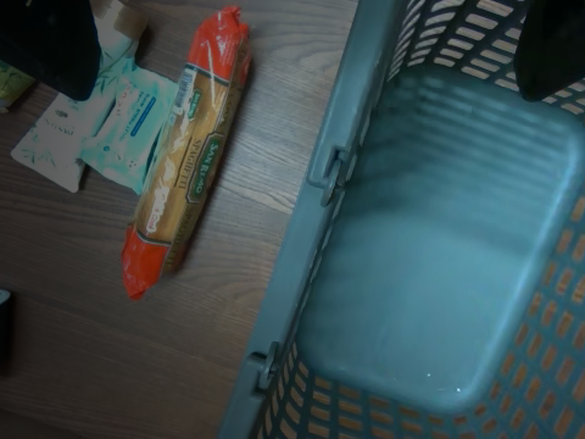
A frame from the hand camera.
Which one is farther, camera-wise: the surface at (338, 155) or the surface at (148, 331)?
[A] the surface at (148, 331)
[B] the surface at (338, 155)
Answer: [A] the surface at (148, 331)
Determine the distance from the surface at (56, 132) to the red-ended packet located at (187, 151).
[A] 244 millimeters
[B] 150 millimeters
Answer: [B] 150 millimeters
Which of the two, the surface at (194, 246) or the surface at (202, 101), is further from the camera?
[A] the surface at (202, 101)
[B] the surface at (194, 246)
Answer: [B] the surface at (194, 246)
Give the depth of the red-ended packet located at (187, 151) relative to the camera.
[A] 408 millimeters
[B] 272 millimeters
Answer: [A] 408 millimeters
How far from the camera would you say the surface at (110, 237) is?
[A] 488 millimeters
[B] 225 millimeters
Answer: [A] 488 millimeters
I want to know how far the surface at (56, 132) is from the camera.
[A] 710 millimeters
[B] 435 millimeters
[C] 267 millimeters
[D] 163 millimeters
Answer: [B] 435 millimeters
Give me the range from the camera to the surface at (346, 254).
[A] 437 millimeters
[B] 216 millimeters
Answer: [A] 437 millimeters
